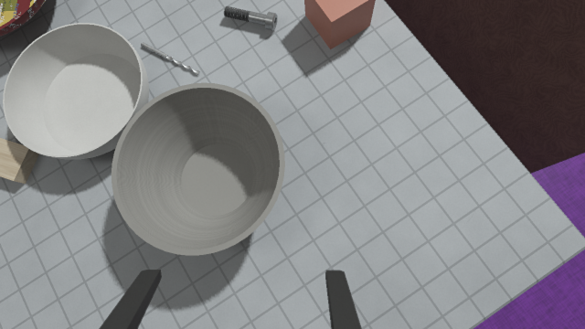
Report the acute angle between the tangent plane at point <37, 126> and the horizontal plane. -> Around 61°
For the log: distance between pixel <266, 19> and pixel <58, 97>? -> Around 0.16 m
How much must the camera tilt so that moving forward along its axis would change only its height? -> Around 14°
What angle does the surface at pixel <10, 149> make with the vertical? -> Around 90°
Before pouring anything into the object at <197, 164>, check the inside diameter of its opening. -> Around 0.09 m
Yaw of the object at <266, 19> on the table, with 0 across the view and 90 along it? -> Around 16°
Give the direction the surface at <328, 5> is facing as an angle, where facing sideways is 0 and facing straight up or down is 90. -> Around 90°
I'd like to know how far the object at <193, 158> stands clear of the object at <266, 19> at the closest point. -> Around 0.08 m
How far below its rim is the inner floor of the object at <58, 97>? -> Around 0.03 m
